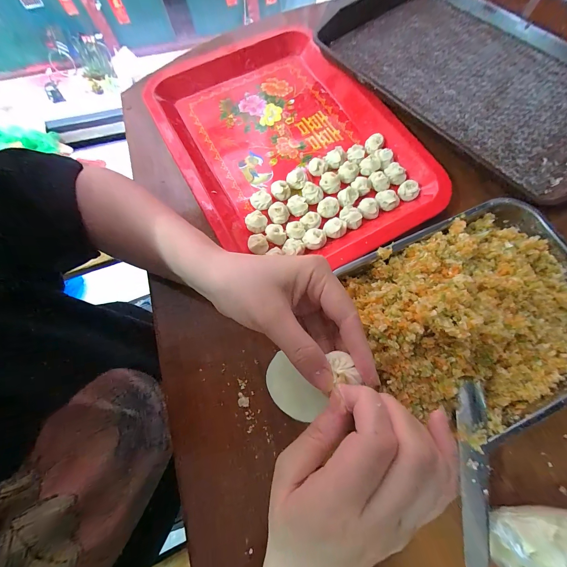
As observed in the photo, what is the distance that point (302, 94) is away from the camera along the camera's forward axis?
395mm

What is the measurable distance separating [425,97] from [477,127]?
0.079m

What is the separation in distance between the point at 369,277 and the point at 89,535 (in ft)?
1.042

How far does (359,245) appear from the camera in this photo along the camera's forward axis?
0.287 meters

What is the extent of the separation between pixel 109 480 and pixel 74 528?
0.122 ft

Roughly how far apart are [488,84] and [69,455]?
0.638 meters

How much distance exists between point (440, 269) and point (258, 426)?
0.759 ft

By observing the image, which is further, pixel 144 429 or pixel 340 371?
pixel 144 429

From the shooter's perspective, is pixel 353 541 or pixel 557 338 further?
pixel 557 338

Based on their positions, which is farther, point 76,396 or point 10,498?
point 76,396

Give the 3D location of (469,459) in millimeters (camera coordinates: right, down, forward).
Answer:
(144, 136, 204)

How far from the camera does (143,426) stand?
297 mm

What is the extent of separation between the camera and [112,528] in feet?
0.753

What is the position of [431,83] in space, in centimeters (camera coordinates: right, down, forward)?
(20.6, -27.8, 36.5)

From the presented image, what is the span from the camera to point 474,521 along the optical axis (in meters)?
0.189

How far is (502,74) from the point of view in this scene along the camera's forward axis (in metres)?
0.380

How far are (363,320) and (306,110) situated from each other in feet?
1.043

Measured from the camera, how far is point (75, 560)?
7.63 inches

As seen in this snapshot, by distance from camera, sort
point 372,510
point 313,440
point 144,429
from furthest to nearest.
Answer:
point 144,429 > point 313,440 > point 372,510

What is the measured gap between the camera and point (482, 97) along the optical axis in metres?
0.360

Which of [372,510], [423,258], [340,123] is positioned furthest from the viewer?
[340,123]

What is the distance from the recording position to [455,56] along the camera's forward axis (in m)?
0.390

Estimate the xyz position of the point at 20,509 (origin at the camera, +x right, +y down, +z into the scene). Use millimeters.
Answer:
(-173, 149, 178)
